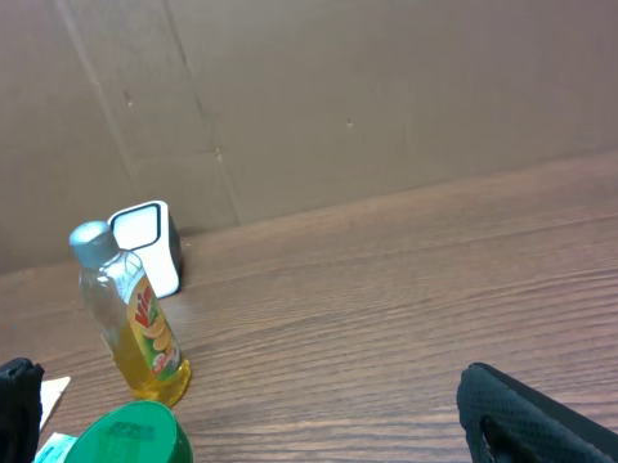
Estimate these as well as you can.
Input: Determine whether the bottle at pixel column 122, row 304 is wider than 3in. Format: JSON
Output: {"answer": false}
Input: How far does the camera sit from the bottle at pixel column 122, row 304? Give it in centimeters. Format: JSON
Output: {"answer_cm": 31.5}
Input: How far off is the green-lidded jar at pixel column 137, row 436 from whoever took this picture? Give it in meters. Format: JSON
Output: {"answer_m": 0.226}
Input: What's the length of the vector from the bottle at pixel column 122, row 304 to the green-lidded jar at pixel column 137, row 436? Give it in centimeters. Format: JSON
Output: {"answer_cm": 11.2}
